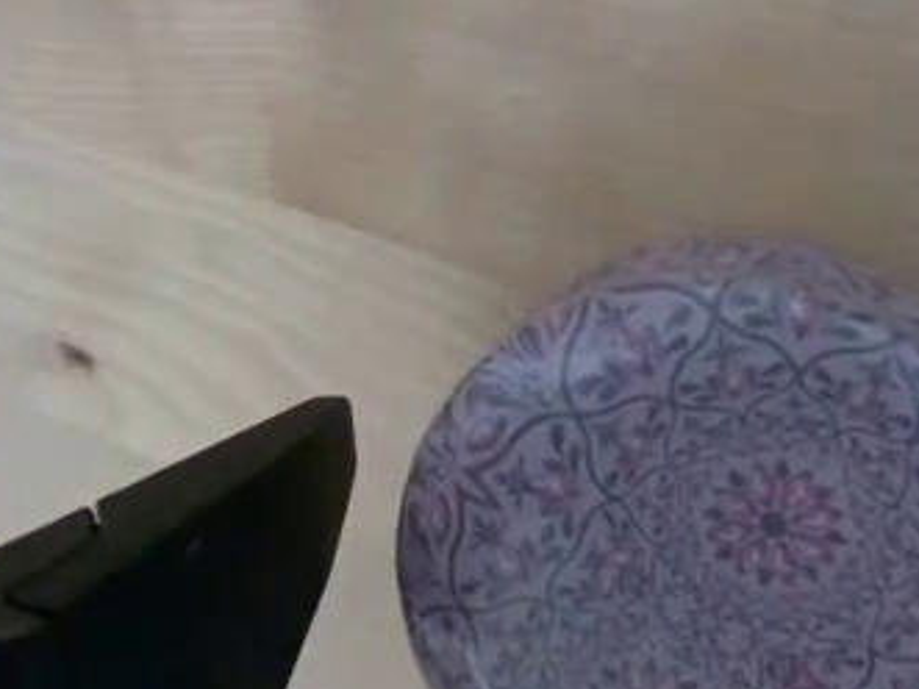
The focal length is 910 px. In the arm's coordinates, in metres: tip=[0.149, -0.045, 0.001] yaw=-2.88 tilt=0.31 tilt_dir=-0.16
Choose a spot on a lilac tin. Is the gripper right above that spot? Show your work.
Lilac tin: at (739, 507)
Going straight down, the gripper lands at: (676, 430)
Gap right in the picture ≈ 0.011 m
Gap up in the picture ≈ 0.005 m, after correcting for the viewing angle (in raw pixels, the point is below the landing spot)
Picture right, in the arm's axes = (cos(yaw), sin(yaw)) = (cos(-2.88), sin(-2.88)) = (-0.966, -0.259)
Picture up, in the arm's axes = (-sin(yaw), cos(yaw)) = (0.259, -0.966)
Move = gap right × picture right + gap up × picture up = 0.011 × (-0.966, -0.259) + 0.005 × (0.259, -0.966) = (-0.009, -0.008) m
New position = tip + move = (0.149, -0.045) + (-0.009, -0.008) = (0.140, -0.053) m
Length of the move = √((-0.009)² + (-0.008)²) = 0.012 m
Lined up (within 0.02 m)? 0.012 < 0.02, so yes
